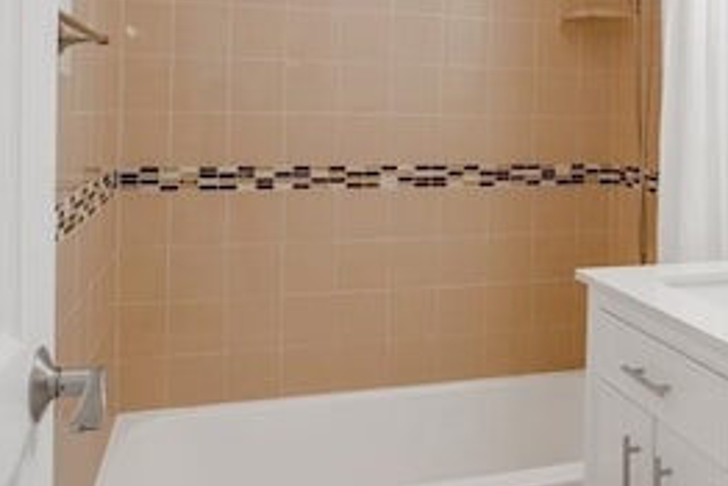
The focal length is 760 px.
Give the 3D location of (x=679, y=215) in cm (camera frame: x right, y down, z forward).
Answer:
(79, -6, 183)

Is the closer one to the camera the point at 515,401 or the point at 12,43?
the point at 12,43

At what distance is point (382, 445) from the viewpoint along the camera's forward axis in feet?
8.68

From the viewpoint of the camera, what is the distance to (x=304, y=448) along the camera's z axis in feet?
8.62

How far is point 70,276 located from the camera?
5.94 feet

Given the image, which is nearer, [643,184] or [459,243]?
[643,184]

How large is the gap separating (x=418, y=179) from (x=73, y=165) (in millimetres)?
1130

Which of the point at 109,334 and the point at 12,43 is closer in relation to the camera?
the point at 12,43

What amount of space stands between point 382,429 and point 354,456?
0.37 ft

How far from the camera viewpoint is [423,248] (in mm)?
2657

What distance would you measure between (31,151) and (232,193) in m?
1.77

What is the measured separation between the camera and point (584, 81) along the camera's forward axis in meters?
2.63

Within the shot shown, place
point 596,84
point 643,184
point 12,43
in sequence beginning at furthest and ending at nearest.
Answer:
point 596,84, point 643,184, point 12,43

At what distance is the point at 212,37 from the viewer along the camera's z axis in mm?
2461

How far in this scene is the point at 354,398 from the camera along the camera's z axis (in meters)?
2.66

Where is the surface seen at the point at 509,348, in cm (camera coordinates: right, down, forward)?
(52, 37, 275)

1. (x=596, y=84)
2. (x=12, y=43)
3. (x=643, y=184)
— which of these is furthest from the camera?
(x=596, y=84)

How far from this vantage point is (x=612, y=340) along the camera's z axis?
156cm

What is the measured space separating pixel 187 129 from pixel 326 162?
42 centimetres

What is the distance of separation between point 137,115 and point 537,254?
53.8 inches

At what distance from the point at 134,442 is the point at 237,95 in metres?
1.02

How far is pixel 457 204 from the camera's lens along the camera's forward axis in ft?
8.68

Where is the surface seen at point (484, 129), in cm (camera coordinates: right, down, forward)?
(42, -39, 261)
